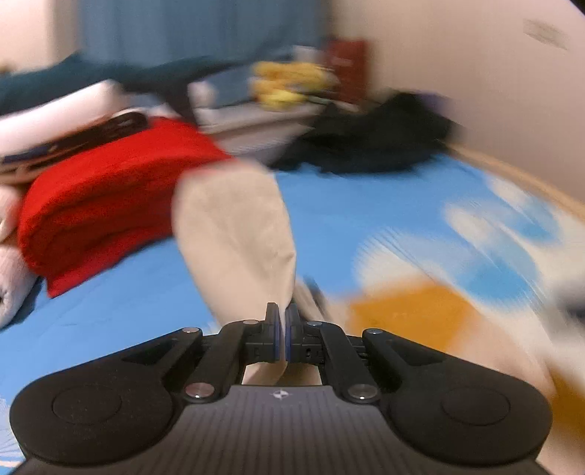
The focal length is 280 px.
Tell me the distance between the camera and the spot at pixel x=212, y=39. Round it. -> 136 centimetres
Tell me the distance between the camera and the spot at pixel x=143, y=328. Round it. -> 39 centimetres
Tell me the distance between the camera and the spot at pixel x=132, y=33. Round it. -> 109 centimetres
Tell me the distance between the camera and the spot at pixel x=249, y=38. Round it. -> 148 centimetres
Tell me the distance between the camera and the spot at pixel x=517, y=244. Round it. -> 47 centimetres
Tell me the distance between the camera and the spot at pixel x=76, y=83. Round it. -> 45 centimetres
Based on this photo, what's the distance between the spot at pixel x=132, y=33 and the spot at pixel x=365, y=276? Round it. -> 179 centimetres
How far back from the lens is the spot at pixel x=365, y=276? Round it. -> 46 centimetres
